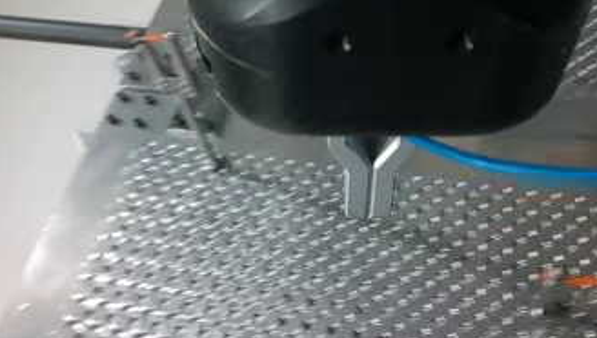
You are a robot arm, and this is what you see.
What depth does the camera see the point at column 423, row 300 at (metres)? Answer in JSON.
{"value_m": 0.437}

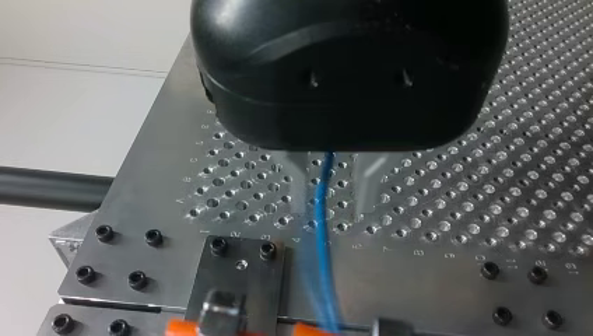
What depth does the camera see the point at column 101, row 81 at (metres)? Answer in JSON.
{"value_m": 1.530}

